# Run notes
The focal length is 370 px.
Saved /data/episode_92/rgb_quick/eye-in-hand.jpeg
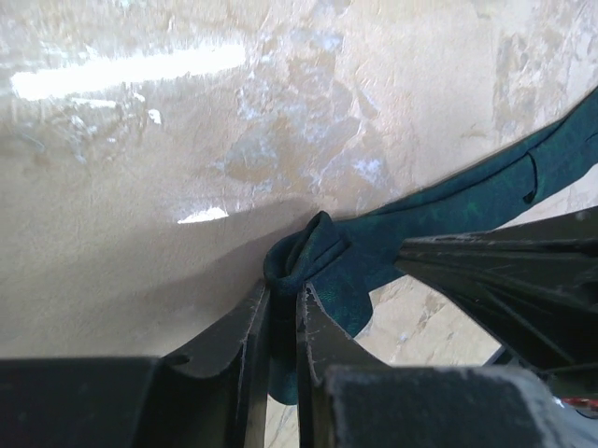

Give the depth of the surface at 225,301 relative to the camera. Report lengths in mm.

172

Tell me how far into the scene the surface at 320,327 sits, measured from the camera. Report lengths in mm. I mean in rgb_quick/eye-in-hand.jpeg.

94

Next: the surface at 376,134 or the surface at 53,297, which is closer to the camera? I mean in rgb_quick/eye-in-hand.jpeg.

surface at 53,297

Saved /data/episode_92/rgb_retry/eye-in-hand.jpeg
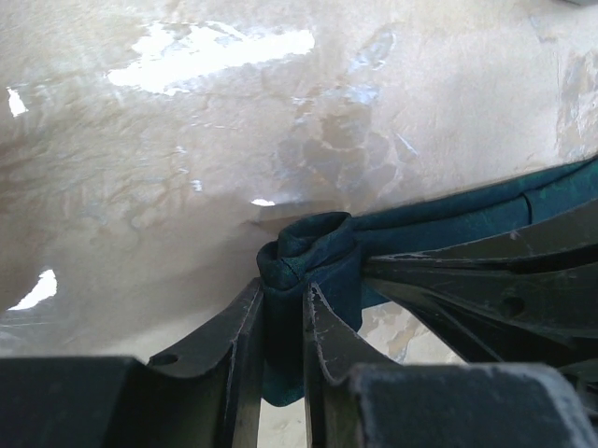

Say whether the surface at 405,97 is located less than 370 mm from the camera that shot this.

yes

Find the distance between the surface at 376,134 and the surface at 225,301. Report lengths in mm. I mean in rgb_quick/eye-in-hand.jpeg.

124

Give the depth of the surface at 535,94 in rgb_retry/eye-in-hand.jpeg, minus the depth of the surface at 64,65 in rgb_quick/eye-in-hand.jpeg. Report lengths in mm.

118

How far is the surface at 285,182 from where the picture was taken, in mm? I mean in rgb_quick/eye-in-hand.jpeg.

179

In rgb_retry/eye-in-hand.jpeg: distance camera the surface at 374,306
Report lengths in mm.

222

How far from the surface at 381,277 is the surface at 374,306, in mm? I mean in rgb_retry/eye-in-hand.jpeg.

53

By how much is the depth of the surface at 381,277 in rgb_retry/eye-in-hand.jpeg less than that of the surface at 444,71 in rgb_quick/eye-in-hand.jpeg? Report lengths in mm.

60

